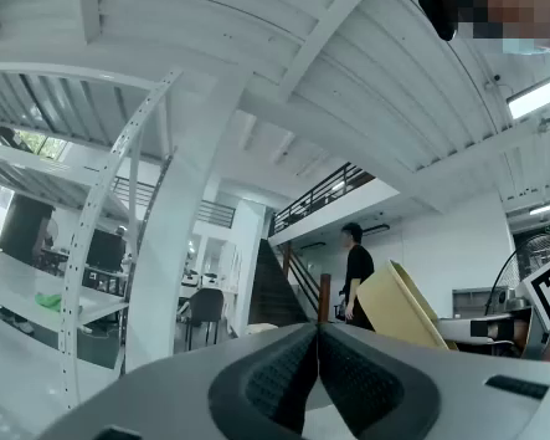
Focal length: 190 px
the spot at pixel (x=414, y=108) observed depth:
4.6 ft
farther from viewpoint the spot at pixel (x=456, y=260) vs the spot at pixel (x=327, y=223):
the spot at pixel (x=327, y=223)
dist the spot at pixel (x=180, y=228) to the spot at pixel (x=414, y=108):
7.2 ft
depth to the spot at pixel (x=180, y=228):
3.2 ft
